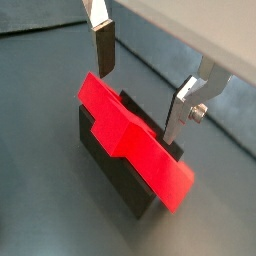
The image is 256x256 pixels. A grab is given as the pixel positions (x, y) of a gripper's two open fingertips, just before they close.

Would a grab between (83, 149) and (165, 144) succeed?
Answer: Yes

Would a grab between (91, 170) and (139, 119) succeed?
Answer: Yes

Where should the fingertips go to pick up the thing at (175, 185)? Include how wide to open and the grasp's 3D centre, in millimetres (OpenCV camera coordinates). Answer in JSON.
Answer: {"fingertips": [[80, 160], [135, 107]], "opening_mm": 87, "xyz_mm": [-14, 1, 170]}

